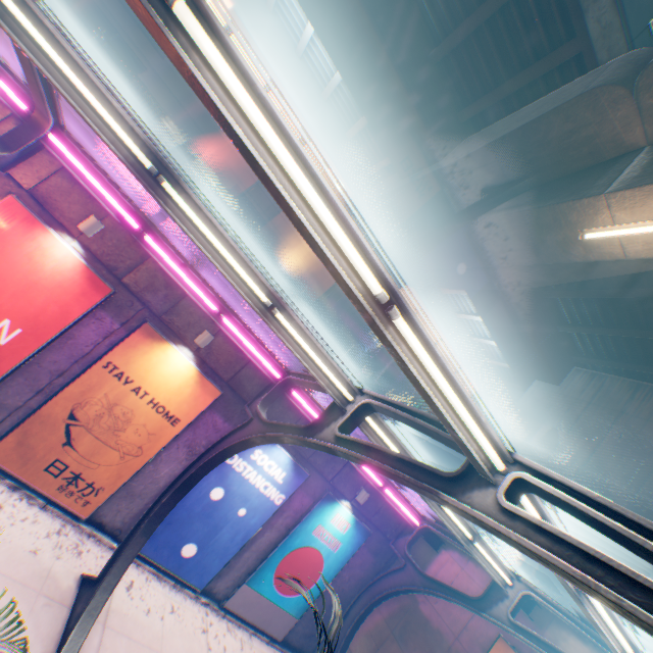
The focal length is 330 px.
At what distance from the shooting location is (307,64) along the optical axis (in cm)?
1329

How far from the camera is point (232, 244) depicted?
476cm

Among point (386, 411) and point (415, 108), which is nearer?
point (386, 411)

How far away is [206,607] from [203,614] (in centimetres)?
31

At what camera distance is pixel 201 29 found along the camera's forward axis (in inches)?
72.5

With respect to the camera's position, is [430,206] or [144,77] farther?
[144,77]

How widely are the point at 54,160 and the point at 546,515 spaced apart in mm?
10612

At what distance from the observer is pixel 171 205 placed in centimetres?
447

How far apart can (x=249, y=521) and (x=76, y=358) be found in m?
6.47

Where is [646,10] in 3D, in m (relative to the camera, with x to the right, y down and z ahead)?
(7.24, -7.15, 7.39)

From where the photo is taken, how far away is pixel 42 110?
18.9ft

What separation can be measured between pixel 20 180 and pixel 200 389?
5.90 meters

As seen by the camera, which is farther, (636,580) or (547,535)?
(547,535)

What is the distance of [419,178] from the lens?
994cm

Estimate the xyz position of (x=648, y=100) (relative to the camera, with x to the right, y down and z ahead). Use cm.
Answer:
(572, -401, 580)

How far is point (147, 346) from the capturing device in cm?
802

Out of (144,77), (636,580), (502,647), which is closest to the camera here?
(636,580)

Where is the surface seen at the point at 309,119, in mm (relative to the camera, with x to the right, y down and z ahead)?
(-701, -8607, 13602)

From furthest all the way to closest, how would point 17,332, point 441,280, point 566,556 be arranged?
point 441,280, point 17,332, point 566,556

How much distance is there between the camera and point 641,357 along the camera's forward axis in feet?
38.0

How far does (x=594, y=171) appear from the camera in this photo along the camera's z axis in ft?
22.2

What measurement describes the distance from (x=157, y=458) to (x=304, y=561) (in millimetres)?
5882

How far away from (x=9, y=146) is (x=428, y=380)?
814 cm
